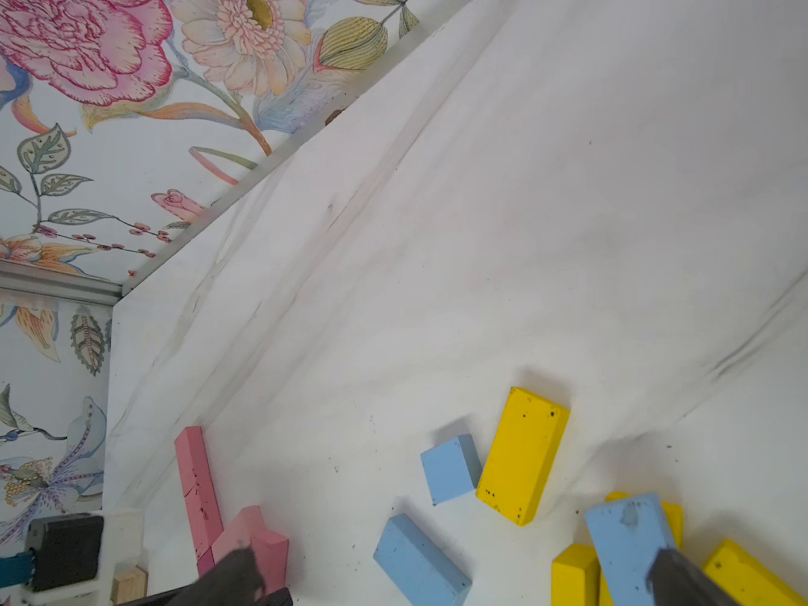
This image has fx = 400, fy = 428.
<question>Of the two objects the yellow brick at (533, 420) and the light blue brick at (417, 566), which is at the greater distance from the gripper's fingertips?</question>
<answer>light blue brick</answer>
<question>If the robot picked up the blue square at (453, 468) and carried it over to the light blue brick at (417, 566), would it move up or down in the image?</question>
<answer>down</answer>
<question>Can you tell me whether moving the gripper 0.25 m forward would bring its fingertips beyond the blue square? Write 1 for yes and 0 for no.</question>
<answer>1</answer>
